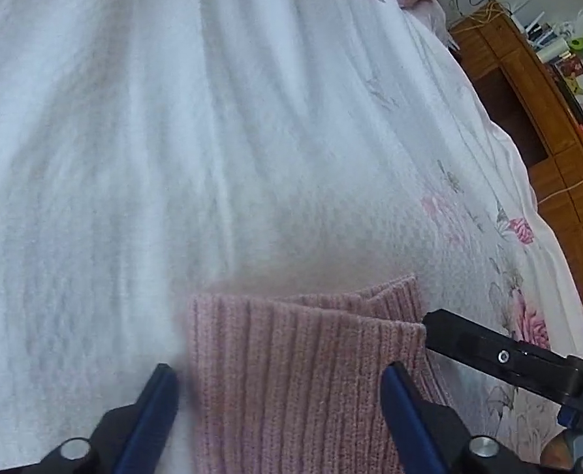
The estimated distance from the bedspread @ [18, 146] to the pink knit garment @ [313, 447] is 14 cm.
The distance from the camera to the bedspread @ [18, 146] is 12 cm.
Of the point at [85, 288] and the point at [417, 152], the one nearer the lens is the point at [85, 288].
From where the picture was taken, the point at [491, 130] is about 61 cm away.
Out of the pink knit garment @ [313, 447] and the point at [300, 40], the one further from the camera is the point at [300, 40].
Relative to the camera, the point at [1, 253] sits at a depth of 10 cm.
